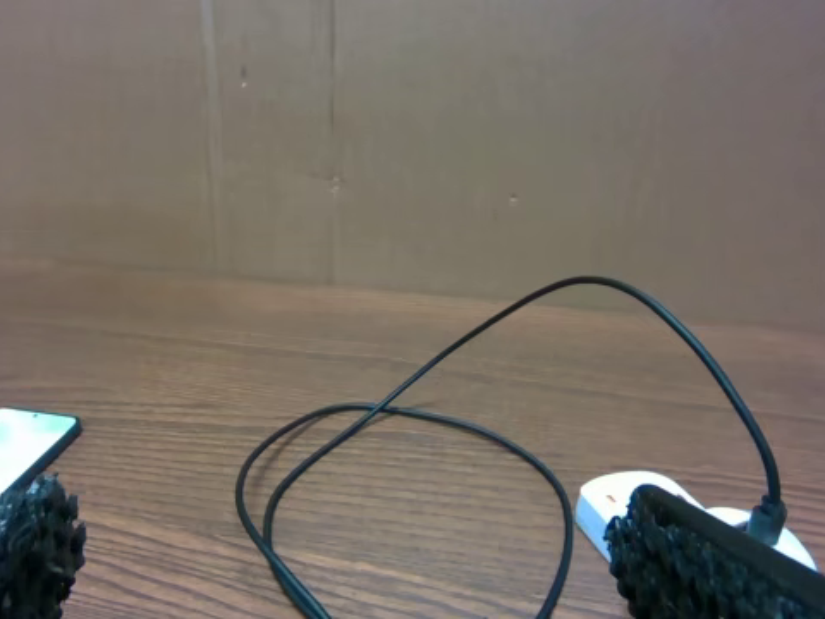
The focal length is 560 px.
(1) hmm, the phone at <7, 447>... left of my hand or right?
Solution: Left.
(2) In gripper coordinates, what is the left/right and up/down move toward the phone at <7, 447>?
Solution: Left 0.241 metres, down 0.175 metres.
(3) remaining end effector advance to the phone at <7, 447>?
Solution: 0.233 metres.
